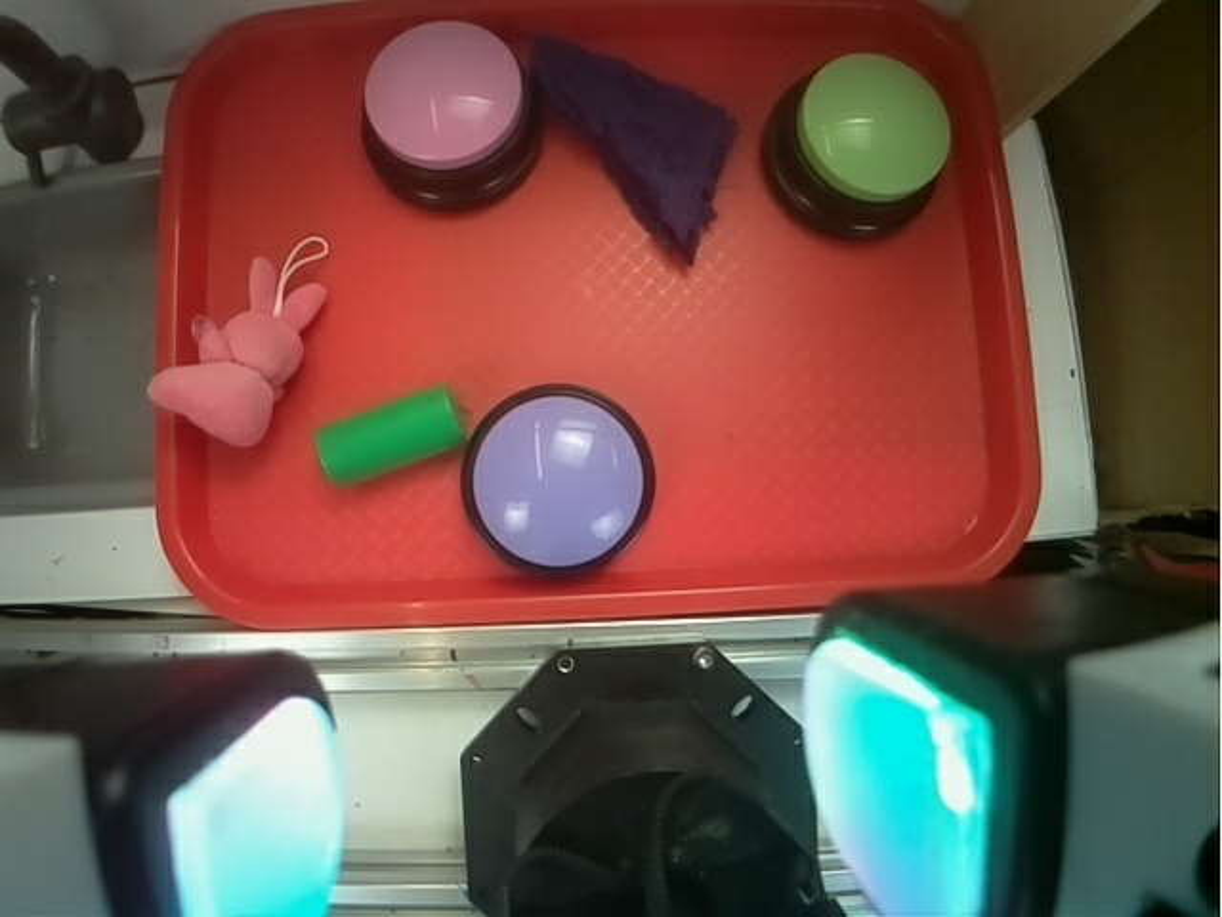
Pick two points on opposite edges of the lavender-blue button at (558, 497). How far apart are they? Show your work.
Real size ≈ 8.2 cm
Endpoints: (558, 384), (558, 574)
Apparent size = 574 − 384 = 190 px
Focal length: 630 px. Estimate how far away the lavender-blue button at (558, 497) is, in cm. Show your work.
Depth = focal length × real size / apparent size = 630 × 8.2 / 190 = 27.2 cm
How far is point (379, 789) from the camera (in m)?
0.298
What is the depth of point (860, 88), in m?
0.290
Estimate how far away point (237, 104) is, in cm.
33.2
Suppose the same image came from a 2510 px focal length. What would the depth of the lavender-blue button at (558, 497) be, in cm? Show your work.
Depth = focal length × real size / apparent size = 2510 × 8.2 / 190 = 108.3 cm
